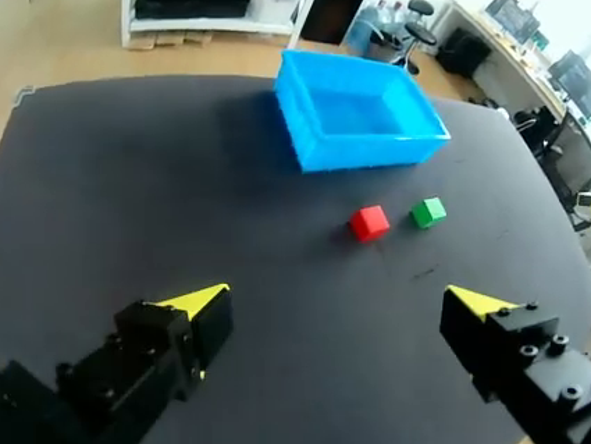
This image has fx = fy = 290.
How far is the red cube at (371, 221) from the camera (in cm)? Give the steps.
Actual size ≈ 4.3 cm
Edges: (352, 231), (386, 215)
Size in the image = √((386 - 352)² + (231 - 215)²) = 38 px
Distance = focal length × actual size / size in the image = 290 × 4.3 / 38 = 32.8 cm
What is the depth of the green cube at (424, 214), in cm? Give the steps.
Actual size ≈ 4.6 cm
Edges: (413, 220), (443, 205)
Size in the image = √((443 - 413)² + (220 - 205)²) = 34 px
Distance = focal length × actual size / size in the image = 290 × 4.6 / 34 = 39.2 cm
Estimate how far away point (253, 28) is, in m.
1.59
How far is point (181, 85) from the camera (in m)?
0.36
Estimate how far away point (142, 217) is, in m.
0.25
